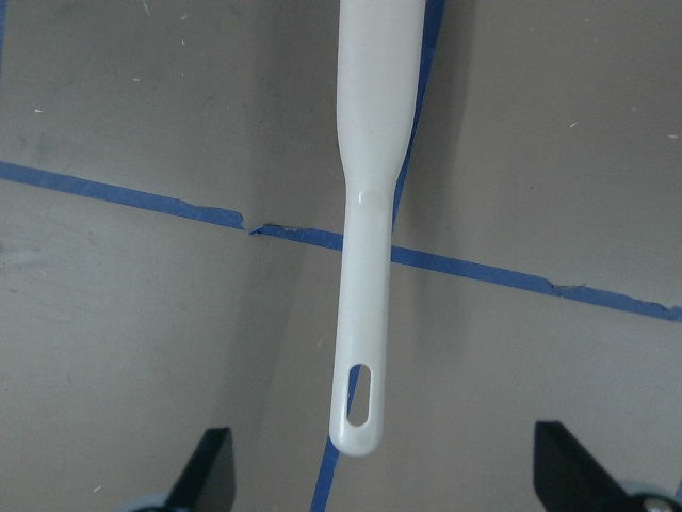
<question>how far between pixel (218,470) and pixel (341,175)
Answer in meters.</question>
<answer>0.192 m.</answer>
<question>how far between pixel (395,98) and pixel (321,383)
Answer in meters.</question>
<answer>0.179 m.</answer>
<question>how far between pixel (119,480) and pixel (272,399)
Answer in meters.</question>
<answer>0.118 m.</answer>
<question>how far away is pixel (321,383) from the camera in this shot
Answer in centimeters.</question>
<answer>31.4 cm.</answer>
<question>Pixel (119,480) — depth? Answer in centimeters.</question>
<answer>32.8 cm.</answer>
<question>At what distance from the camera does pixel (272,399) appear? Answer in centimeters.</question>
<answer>31.6 cm.</answer>
